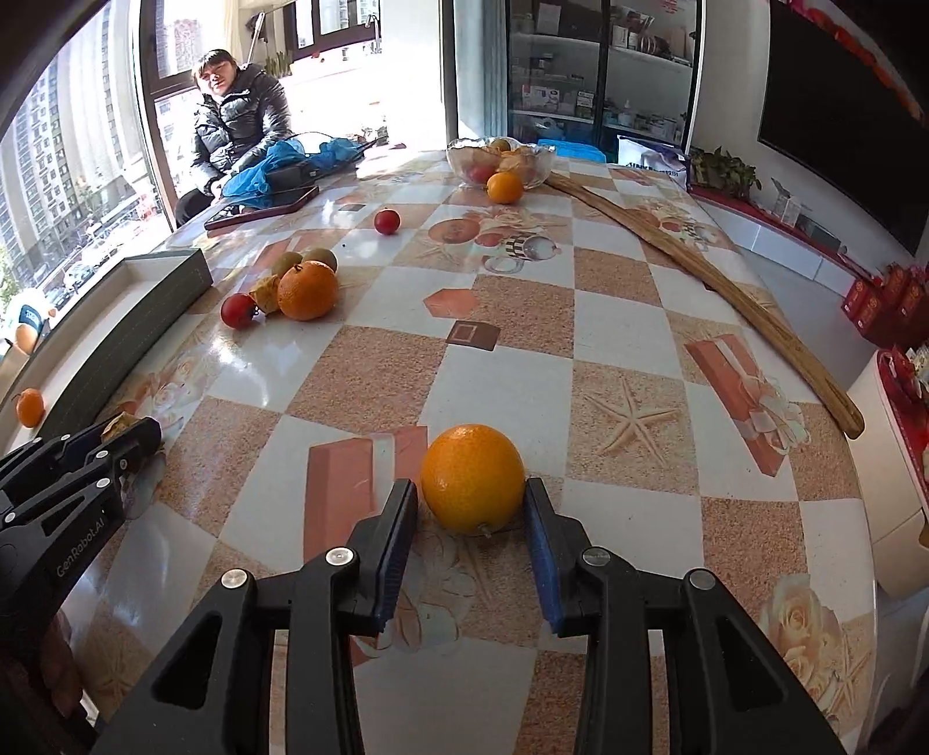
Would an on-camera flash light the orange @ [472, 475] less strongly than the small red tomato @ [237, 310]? no
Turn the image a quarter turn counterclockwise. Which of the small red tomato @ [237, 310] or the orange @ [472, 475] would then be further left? the small red tomato
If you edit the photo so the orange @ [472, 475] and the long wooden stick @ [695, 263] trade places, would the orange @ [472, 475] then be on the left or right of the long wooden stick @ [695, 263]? right
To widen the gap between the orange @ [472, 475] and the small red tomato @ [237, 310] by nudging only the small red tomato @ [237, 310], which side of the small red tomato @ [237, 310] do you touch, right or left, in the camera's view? right
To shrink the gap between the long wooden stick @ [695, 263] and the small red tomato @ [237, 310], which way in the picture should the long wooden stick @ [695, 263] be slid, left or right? left
